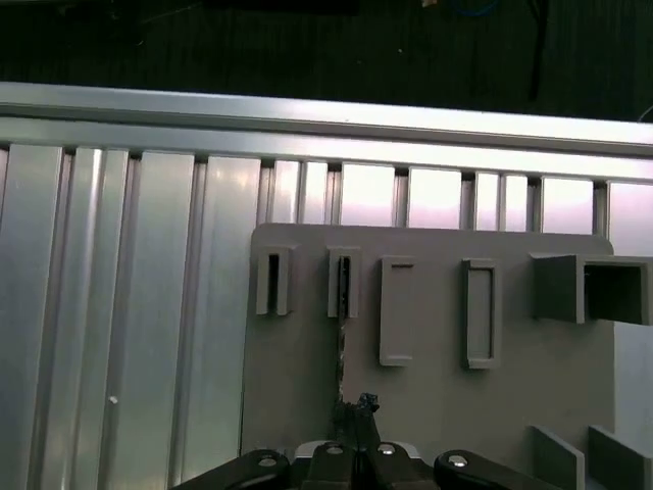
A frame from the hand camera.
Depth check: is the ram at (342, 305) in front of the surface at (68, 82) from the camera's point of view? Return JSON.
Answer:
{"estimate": true}
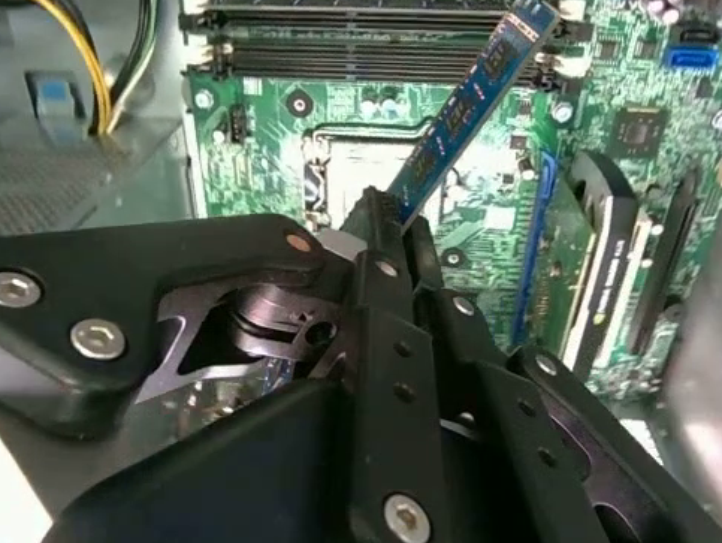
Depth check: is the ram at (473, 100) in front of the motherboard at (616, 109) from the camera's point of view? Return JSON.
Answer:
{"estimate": true}
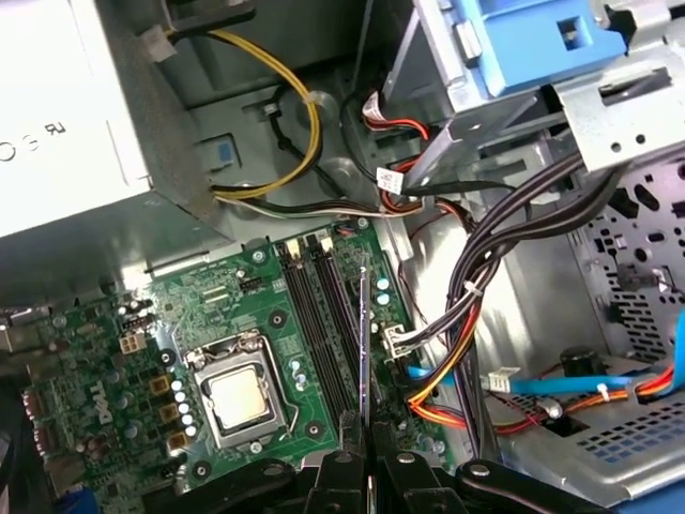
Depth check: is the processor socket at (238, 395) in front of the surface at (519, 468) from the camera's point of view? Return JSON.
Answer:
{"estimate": false}
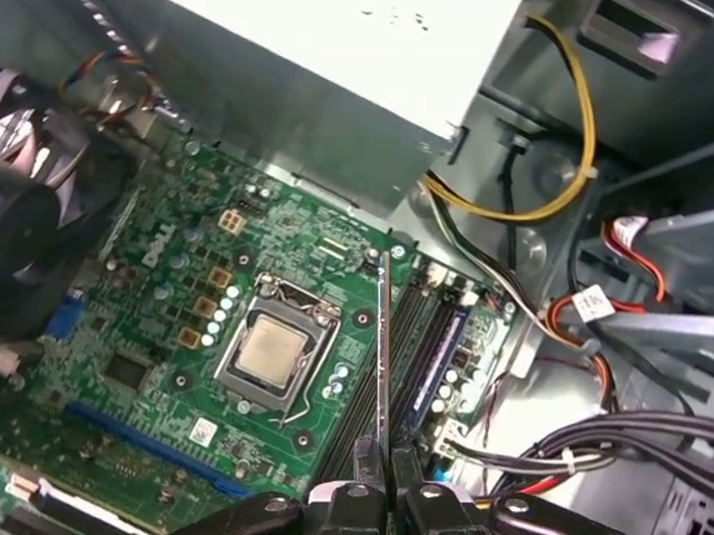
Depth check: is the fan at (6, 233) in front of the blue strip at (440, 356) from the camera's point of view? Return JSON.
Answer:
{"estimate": true}
